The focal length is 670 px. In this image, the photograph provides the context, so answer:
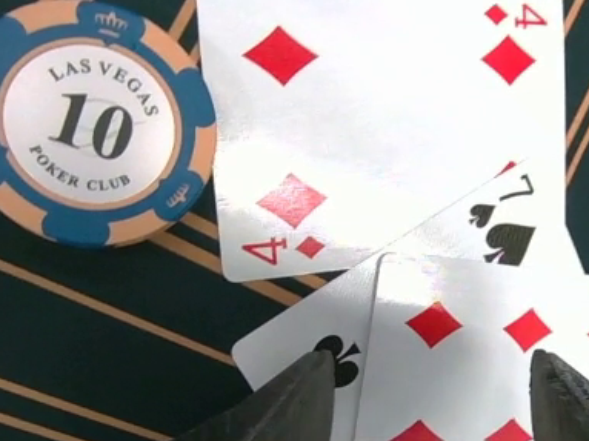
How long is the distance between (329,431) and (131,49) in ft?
0.28

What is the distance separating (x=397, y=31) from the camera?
151mm

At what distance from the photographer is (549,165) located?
16.3 centimetres

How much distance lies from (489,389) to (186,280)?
0.08 metres

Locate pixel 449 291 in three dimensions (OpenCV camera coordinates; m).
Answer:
(0.038, 0.017, 0.158)

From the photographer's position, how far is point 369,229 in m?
0.15

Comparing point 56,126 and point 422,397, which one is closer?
point 56,126

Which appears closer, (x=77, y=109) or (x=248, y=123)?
(x=77, y=109)

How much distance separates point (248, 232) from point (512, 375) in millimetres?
78

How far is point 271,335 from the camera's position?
148mm

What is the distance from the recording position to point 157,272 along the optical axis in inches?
5.58

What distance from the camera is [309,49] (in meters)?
0.15

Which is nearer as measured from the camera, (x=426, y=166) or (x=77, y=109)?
(x=77, y=109)

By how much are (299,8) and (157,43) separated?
0.116ft

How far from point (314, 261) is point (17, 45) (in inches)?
2.64

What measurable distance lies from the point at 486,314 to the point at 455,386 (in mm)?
20

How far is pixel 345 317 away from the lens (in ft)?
0.50

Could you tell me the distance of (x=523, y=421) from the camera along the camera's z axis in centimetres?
16.7

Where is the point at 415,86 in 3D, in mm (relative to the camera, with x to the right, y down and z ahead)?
(28, -30, 153)

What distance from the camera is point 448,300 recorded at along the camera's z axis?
15.9 cm

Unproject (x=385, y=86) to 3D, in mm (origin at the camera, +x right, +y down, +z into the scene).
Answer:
(21, -30, 151)
